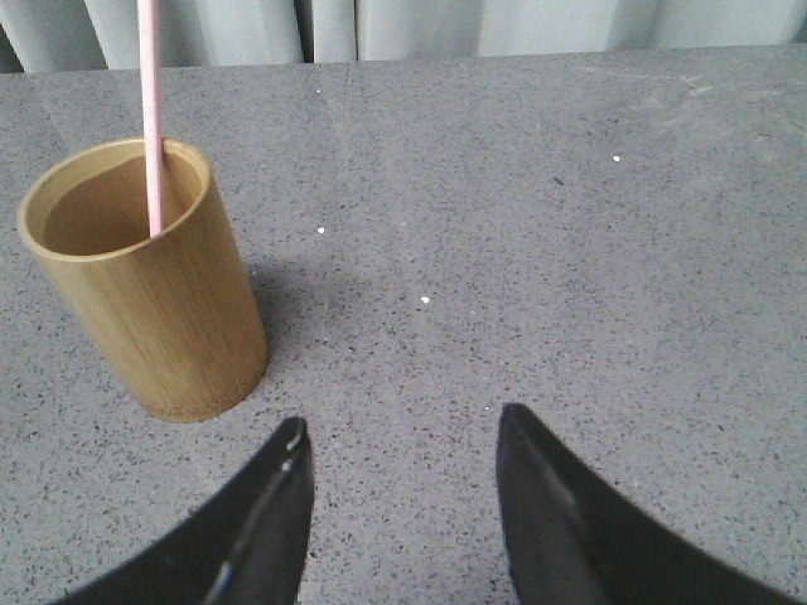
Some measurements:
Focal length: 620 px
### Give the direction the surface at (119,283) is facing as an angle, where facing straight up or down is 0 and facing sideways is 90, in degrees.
89°

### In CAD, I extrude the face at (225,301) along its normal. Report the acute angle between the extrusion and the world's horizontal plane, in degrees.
1°

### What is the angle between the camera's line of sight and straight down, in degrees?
41°

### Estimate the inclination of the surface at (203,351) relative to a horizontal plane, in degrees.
88°

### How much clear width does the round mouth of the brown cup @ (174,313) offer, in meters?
0.076 meters

